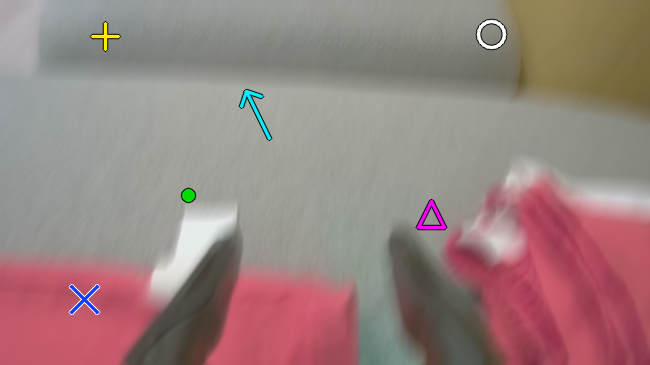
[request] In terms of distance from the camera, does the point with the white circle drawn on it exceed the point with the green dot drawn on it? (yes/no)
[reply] Yes
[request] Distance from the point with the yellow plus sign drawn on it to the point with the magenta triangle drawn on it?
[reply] 36.6 cm
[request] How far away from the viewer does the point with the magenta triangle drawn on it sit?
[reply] 18.6 cm
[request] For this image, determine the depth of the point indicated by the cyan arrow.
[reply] 25.9 cm
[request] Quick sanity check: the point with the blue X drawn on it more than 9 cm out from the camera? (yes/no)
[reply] Yes
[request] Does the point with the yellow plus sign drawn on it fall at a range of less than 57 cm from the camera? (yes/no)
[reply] Yes
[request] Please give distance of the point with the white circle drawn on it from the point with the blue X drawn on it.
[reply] 43.5 cm
